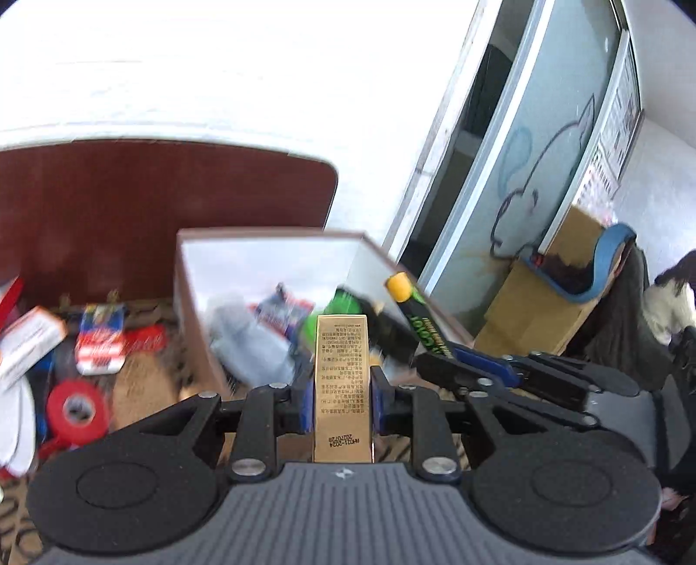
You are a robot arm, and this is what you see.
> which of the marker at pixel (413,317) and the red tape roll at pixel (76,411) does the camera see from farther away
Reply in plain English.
Comparing the marker at pixel (413,317) with the red tape roll at pixel (76,411), the object at greater depth is the red tape roll.
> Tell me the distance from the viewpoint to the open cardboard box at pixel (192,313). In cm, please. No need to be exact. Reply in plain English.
The open cardboard box at pixel (192,313) appears at a camera distance of 28 cm.
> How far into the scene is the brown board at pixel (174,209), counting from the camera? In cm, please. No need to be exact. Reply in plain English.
The brown board at pixel (174,209) has a depth from the camera of 34 cm.
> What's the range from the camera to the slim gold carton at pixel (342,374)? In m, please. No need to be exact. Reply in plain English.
The camera sees the slim gold carton at pixel (342,374) at a depth of 0.13 m.
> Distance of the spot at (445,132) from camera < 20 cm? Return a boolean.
false
